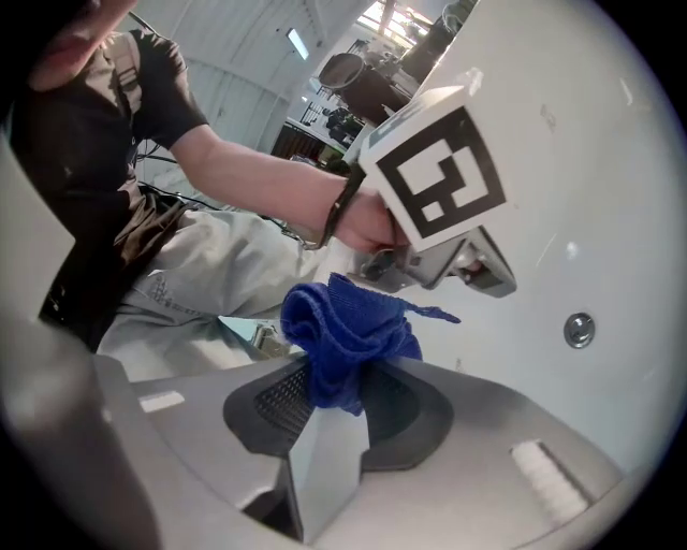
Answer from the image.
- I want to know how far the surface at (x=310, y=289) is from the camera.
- Approx. 9.5 centimeters
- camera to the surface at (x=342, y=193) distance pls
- Approx. 11.8 centimeters
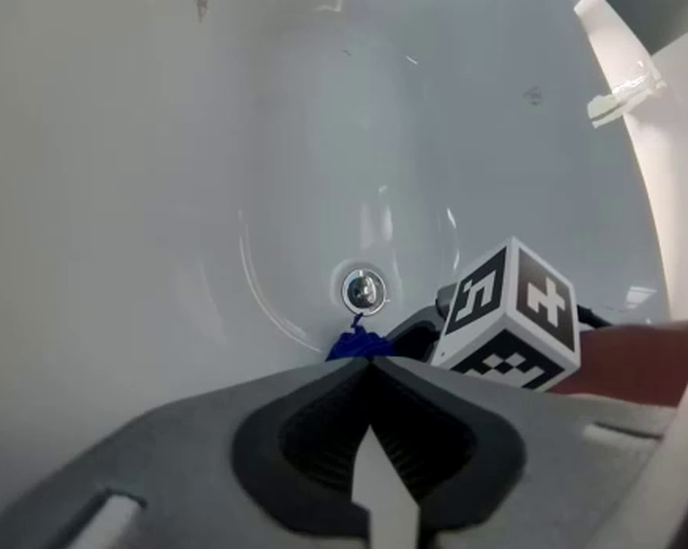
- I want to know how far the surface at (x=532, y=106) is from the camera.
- Approx. 27.5 centimeters
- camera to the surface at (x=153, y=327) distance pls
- Approx. 28.3 centimeters
